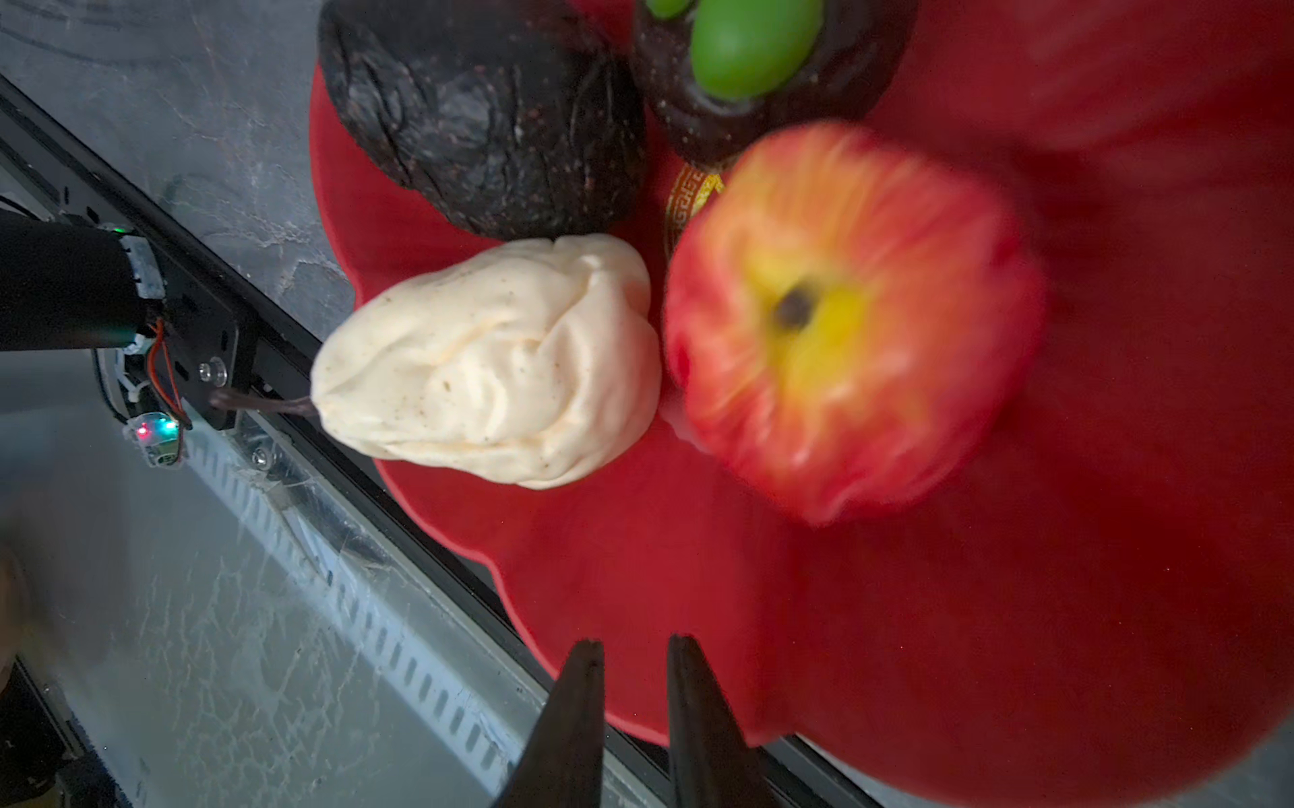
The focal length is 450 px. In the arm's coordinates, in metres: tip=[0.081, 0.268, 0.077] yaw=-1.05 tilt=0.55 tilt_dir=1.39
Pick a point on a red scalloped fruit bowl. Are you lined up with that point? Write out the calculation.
Red scalloped fruit bowl: pixel (1022, 644)
Where the gripper would land: (690, 565)
Gap right in the image ≈ 0.075 m
Gap up in the image ≈ 0.002 m
Image right, in the arm's axes = (cos(yaw), sin(yaw)) = (cos(-1.05), sin(-1.05)) = (0.498, -0.867)
Image up, in the arm's axes = (-sin(yaw), cos(yaw)) = (0.867, 0.498)
Move = gap right · image right + gap up · image up = 0.075 · (0.498, -0.867) + 0.002 · (0.867, 0.498) = (0.039, -0.064) m
Goal = tip + move = (0.081, 0.268) + (0.039, -0.064) = (0.120, 0.204) m
Distance to move = √(0.039² + (-0.064)²) = 0.075 m
Lined up (within 0.02 m)? 0.075 ≥ 0.02, so no
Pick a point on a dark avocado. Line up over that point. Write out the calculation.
Dark avocado: pixel (487, 99)
Where the gripper would land: (690, 565)
Gap right in the image ≈ -0.035 m
Gap up in the image ≈ 0.111 m
Image right, in the arm's axes = (cos(yaw), sin(yaw)) = (cos(-1.05), sin(-1.05)) = (0.498, -0.867)
Image up, in the arm's axes = (-sin(yaw), cos(yaw)) = (0.867, 0.498)
Move = gap right · image right + gap up · image up = -0.035 · (0.498, -0.867) + 0.111 · (0.867, 0.498) = (0.079, 0.086) m
Goal = tip + move = (0.081, 0.268) + (0.079, 0.086) = (0.160, 0.354) m
Distance to move = √(0.079² + 0.086²) = 0.117 m
Lined up before the move (within 0.02 m)? 0.117 ≥ 0.02, so no
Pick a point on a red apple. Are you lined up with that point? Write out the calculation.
Red apple: pixel (856, 295)
Where the gripper would land: (690, 565)
Gap right in the image ≈ 0.040 m
Gap up in the image ≈ 0.067 m
Image right, in the arm's axes = (cos(yaw), sin(yaw)) = (cos(-1.05), sin(-1.05)) = (0.498, -0.867)
Image up, in the arm's axes = (-sin(yaw), cos(yaw)) = (0.867, 0.498)
Move = gap right · image right + gap up · image up = 0.040 · (0.498, -0.867) + 0.067 · (0.867, 0.498) = (0.078, -0.001) m
Goal = tip + move = (0.081, 0.268) + (0.078, -0.001) = (0.159, 0.267) m
Distance to move = √(0.078² + (-0.001)²) = 0.078 m
Lined up (within 0.02 m)? 0.078 ≥ 0.02, so no
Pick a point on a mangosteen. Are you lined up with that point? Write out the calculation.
Mangosteen: pixel (743, 69)
Where the gripper would land: (690, 565)
Gap right in the image ≈ 0.019 m
Gap up in the image ≈ 0.109 m
Image right, in the arm's axes = (cos(yaw), sin(yaw)) = (cos(-1.05), sin(-1.05)) = (0.498, -0.867)
Image up, in the arm's axes = (-sin(yaw), cos(yaw)) = (0.867, 0.498)
Move = gap right · image right + gap up · image up = 0.019 · (0.498, -0.867) + 0.109 · (0.867, 0.498) = (0.104, 0.038) m
Goal = tip + move = (0.081, 0.268) + (0.104, 0.038) = (0.185, 0.306) m
Distance to move = √(0.104² + 0.038²) = 0.111 m
Lined up (within 0.02 m)? 0.111 ≥ 0.02, so no
